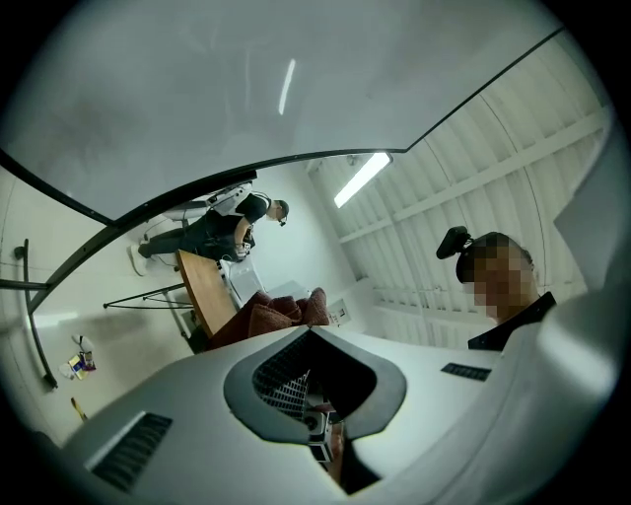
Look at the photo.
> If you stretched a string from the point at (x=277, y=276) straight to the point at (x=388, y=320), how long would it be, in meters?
about 2.44m
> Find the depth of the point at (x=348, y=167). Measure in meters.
about 2.23m
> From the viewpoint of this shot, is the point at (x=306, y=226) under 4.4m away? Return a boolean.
true
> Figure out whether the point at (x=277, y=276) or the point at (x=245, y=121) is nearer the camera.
the point at (x=245, y=121)
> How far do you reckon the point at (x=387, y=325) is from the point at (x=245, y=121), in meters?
about 3.70m
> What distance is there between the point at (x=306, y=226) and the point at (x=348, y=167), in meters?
about 1.29m
